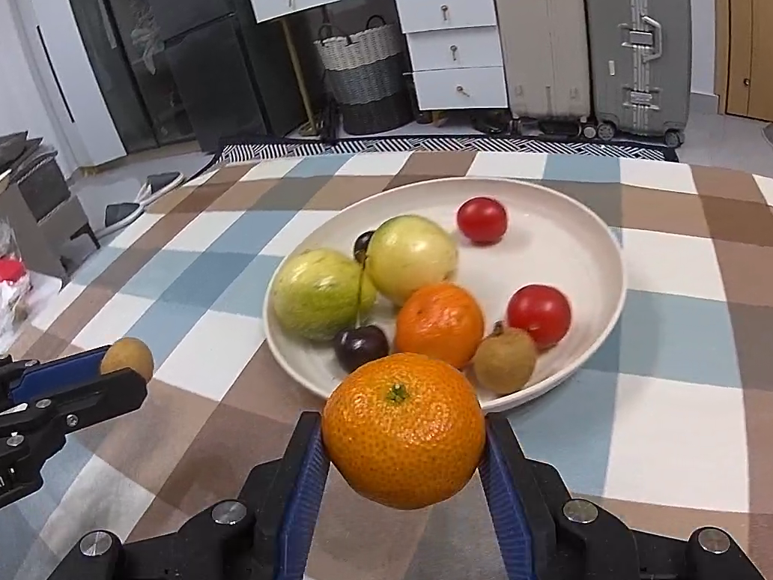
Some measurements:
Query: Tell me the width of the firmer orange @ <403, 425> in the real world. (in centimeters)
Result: 3.8 centimeters
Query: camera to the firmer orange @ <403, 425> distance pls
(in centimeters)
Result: 10.2 centimeters
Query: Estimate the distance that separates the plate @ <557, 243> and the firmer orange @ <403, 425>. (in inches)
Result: 7.9 inches
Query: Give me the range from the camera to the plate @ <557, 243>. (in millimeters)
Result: 267 millimeters
